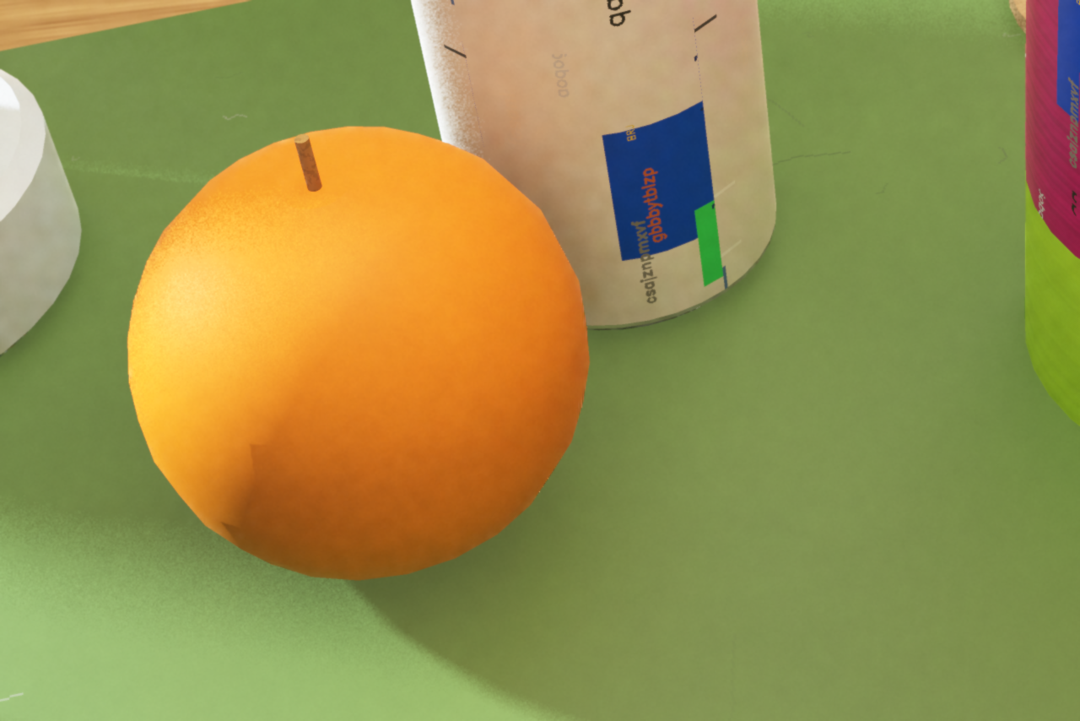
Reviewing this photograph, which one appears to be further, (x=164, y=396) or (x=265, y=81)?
(x=265, y=81)

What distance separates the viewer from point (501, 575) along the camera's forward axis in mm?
392

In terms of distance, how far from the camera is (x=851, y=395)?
0.41 m

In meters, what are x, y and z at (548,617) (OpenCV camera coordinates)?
(0.002, 0.046, 0.383)

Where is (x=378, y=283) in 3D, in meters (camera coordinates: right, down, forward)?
(-0.026, -0.013, 0.348)

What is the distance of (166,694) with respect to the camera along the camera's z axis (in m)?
0.38

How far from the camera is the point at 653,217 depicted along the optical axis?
1.358ft

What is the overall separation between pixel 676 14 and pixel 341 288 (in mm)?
86

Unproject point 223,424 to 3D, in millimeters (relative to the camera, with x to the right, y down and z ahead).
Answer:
(-52, 10, 352)

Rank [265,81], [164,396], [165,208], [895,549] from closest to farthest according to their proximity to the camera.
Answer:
[164,396]
[895,549]
[165,208]
[265,81]

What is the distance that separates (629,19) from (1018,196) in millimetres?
110

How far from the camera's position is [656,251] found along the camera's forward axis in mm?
419

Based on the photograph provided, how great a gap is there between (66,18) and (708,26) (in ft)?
0.76

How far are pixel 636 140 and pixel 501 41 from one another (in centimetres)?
3.2

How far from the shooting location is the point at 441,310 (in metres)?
0.35

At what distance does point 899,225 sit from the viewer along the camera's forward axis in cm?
44.8

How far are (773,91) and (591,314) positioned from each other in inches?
3.55

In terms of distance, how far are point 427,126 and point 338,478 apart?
16.6 cm

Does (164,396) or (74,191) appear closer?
(164,396)

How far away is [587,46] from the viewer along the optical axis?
386mm

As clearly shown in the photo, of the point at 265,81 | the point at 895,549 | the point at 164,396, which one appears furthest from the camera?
the point at 265,81

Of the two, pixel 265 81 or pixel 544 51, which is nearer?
pixel 544 51

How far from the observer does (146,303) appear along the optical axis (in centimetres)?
36.7
